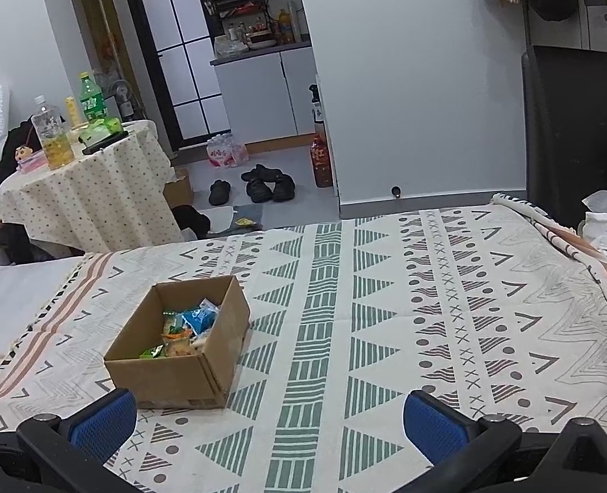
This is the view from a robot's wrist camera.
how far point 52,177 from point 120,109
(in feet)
7.9 ft
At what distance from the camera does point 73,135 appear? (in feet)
4.0 ft
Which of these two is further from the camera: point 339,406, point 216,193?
point 216,193
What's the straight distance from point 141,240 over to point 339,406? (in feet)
2.9 ft
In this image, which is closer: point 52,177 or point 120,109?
point 52,177
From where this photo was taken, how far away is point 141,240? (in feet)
3.9 ft
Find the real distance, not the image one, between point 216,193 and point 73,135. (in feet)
3.8 ft
